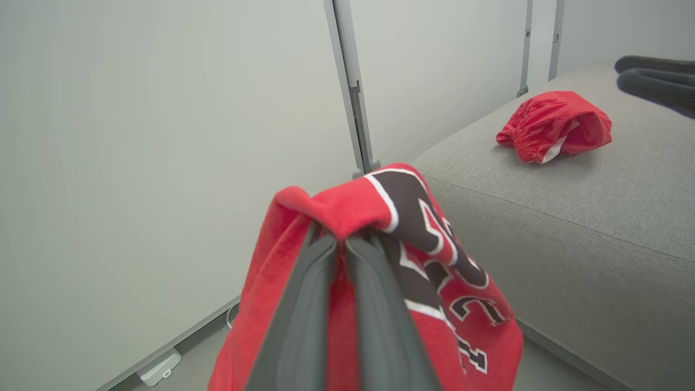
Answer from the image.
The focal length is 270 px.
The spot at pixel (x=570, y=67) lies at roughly 1.23 metres from the camera.
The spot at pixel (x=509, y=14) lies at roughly 1.13 metres from the camera.
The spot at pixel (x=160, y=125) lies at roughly 0.51 metres from the camera.
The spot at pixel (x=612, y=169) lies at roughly 0.39 metres from the camera.
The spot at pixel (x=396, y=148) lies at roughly 0.95 metres from the camera.
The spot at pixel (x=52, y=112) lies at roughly 0.41 metres from the camera.
